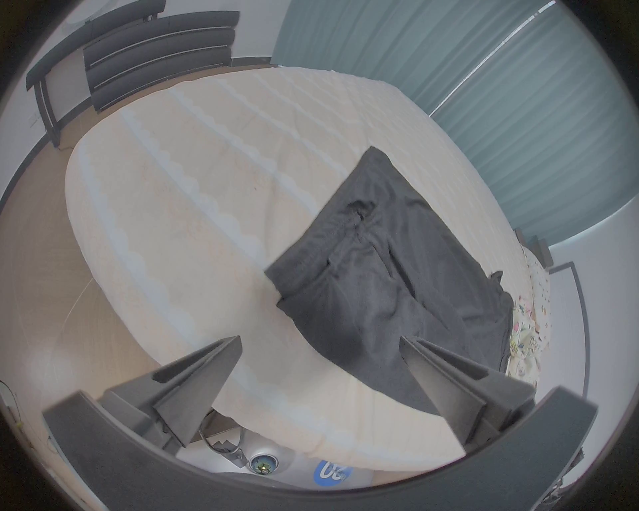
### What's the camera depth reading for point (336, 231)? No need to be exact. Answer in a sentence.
The distance between the camera and point (336, 231) comes out to 163mm.

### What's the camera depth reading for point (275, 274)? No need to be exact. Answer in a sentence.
The distance between the camera and point (275, 274) comes out to 130mm.

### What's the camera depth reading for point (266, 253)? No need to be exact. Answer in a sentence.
The distance between the camera and point (266, 253) comes out to 138mm.

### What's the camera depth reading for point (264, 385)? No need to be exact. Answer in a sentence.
The distance between the camera and point (264, 385) comes out to 104mm.

